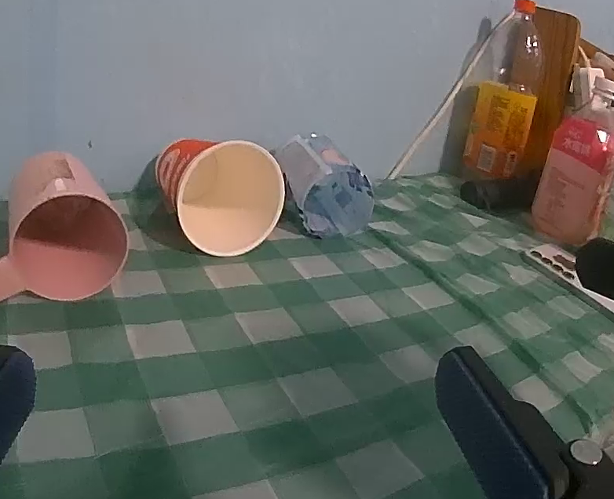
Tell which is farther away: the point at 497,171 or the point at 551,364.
The point at 497,171.
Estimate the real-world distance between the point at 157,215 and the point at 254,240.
Around 3.7 inches.
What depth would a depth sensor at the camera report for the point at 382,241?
Around 17.3 inches.
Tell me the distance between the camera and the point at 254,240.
Around 14.7 inches.
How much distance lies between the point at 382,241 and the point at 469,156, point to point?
Around 10.9 inches.
